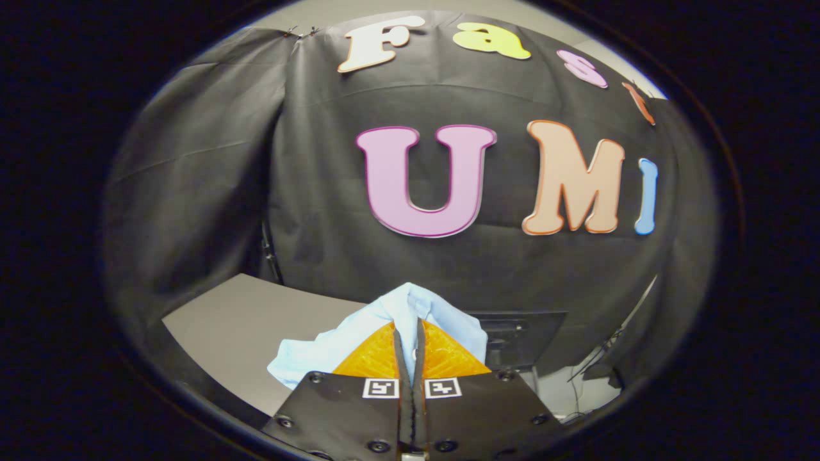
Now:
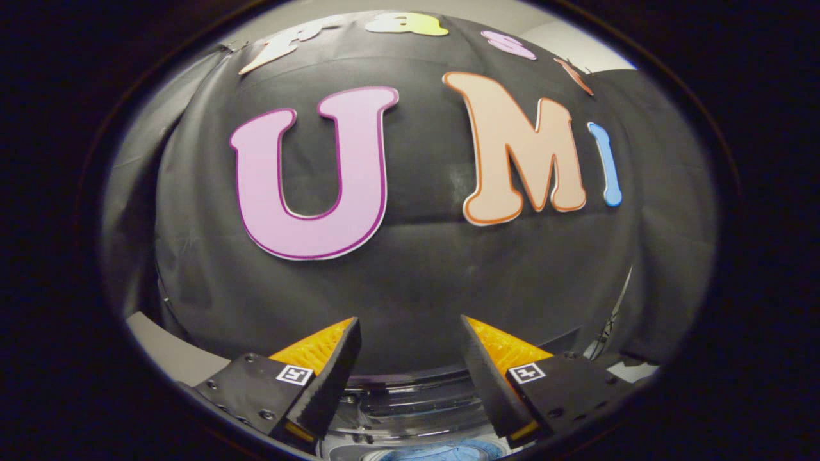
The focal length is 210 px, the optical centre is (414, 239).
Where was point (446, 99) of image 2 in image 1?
[527, 143]
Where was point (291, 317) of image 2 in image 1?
[391, 273]
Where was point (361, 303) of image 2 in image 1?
[445, 269]
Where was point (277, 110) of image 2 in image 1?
[400, 127]
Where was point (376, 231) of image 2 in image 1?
[468, 226]
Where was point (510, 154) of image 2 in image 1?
[562, 190]
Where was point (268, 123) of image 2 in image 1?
[393, 136]
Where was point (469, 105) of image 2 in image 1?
[542, 151]
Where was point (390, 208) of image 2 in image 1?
[479, 214]
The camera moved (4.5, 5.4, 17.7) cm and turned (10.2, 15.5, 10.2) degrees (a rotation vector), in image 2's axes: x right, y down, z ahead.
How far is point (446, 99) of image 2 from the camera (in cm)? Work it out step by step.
Same point in image 1: (527, 143)
Lens distortion: too large to triangulate
Depth: about 25.6 cm
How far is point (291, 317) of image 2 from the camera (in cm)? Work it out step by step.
Same point in image 1: (391, 273)
Lens distortion: too large to triangulate
Depth: about 29.5 cm
